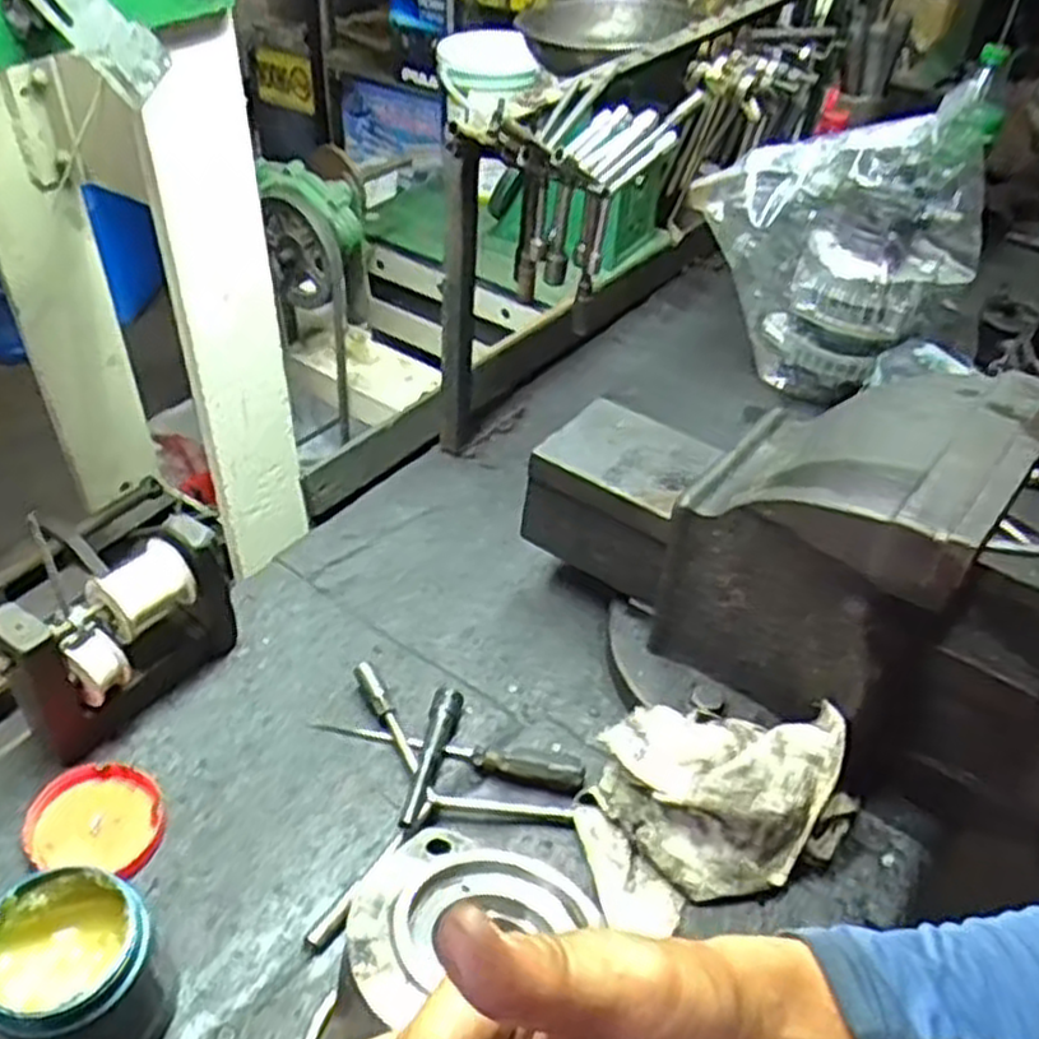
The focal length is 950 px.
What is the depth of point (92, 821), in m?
0.665
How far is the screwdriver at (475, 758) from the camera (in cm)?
72.1
